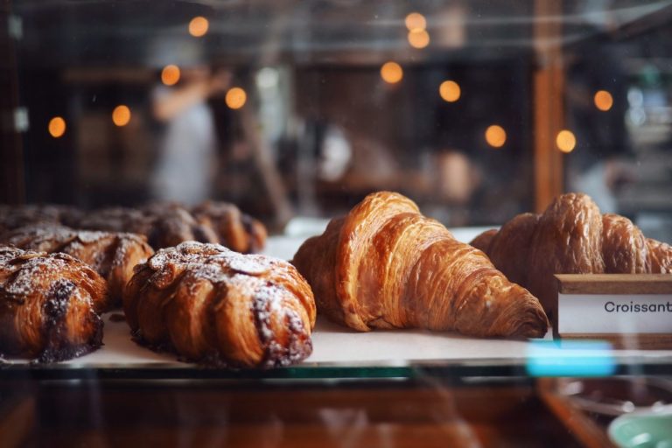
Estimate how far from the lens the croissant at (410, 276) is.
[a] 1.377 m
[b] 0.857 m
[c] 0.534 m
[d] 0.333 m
[c]

